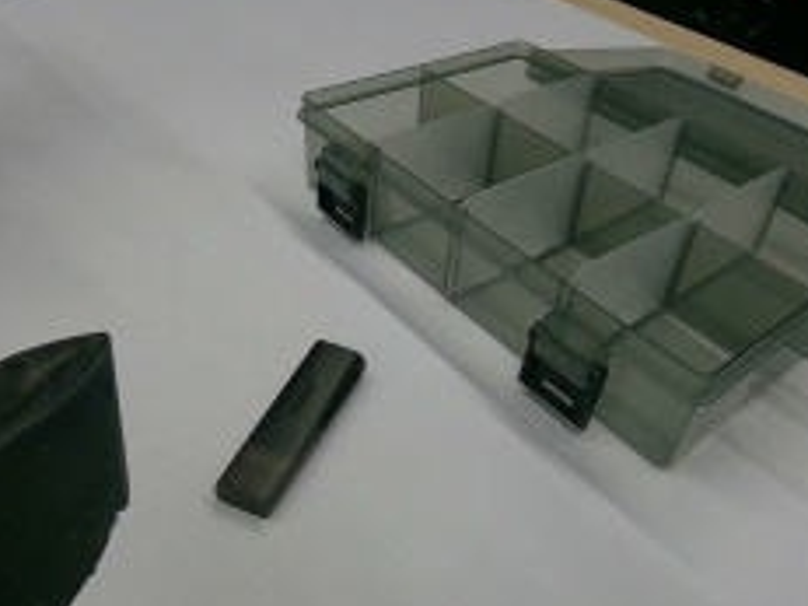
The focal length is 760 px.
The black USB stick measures 1.7 centimeters across.
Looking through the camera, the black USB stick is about 20.7 centimeters away.
